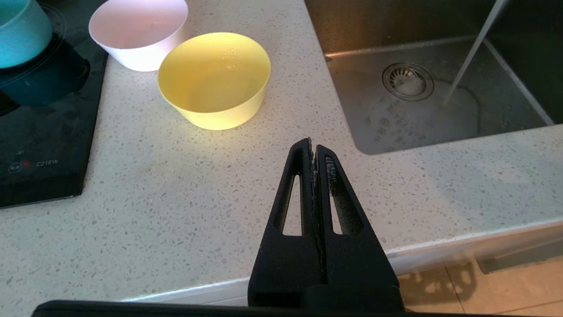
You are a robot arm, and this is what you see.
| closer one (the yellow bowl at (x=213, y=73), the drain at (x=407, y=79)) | the yellow bowl |
